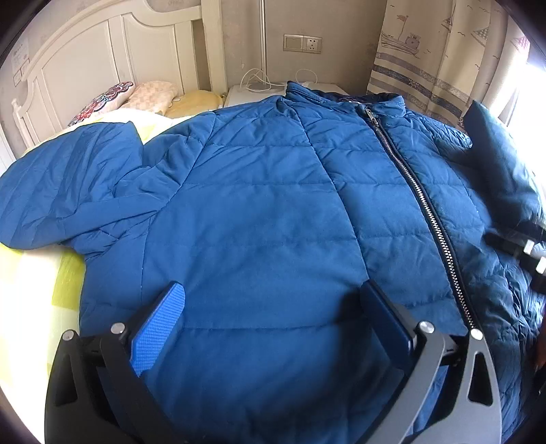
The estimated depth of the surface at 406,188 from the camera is 14.6 centimetres.
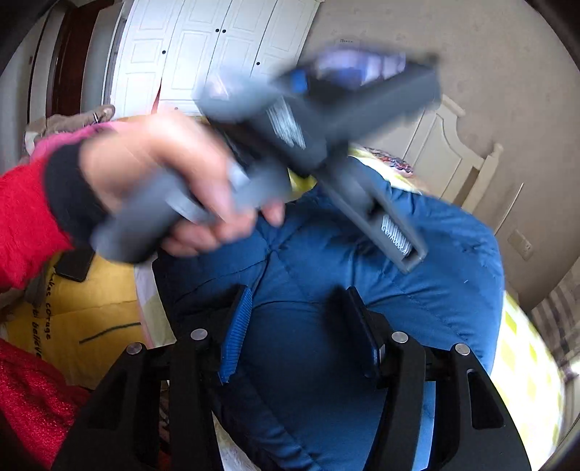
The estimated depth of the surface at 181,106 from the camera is 141.4 centimetres.
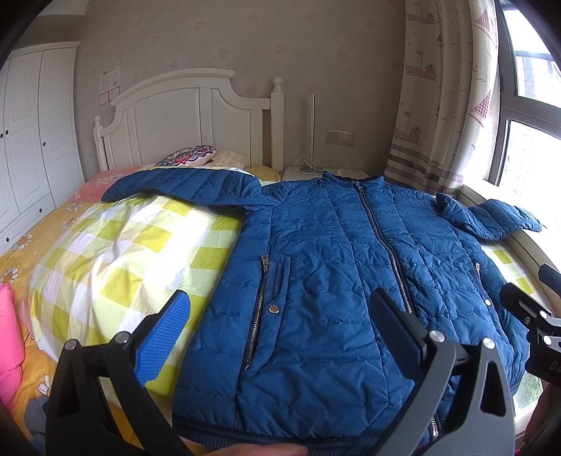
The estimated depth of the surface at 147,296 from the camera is 24.7 centimetres.
